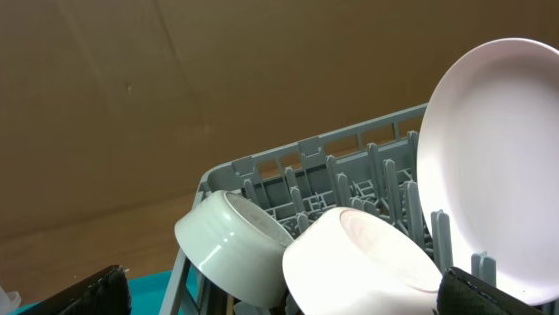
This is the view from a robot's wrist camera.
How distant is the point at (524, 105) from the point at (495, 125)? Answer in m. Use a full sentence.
Going straight from the point at (495, 125) to the point at (524, 105) covers 0.029m.

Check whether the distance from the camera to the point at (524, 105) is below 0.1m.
No.

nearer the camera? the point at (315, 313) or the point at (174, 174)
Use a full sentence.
Of the point at (174, 174) and the point at (315, 313), the one nearer the lens is the point at (315, 313).

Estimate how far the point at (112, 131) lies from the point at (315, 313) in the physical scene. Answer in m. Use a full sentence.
The direct distance between the point at (315, 313) and the point at (112, 131) works out to 0.553m.

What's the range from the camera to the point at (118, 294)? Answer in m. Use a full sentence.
The distance from the camera to the point at (118, 294) comes out to 0.089m.

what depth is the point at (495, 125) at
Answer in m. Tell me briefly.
The point at (495, 125) is at a depth of 0.249m.

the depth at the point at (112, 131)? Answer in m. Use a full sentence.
Seen from the camera, the point at (112, 131) lies at a depth of 0.602m.

